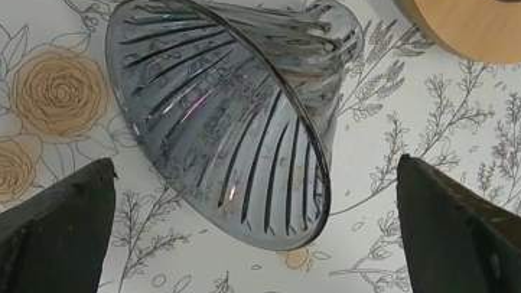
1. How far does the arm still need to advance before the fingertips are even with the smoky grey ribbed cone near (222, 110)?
0.082 meters
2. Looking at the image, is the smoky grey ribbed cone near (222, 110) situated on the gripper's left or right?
left
